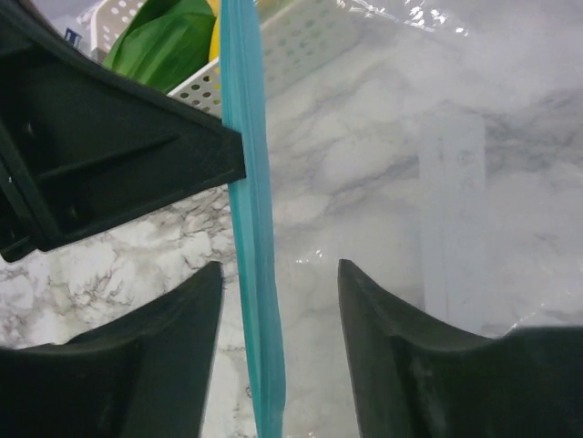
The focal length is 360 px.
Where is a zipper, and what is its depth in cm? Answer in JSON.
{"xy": [248, 210], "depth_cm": 14.7}
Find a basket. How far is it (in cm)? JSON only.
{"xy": [301, 46], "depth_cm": 32.7}
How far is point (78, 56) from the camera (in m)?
0.117
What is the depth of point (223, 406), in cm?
33.1
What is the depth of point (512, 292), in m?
0.240
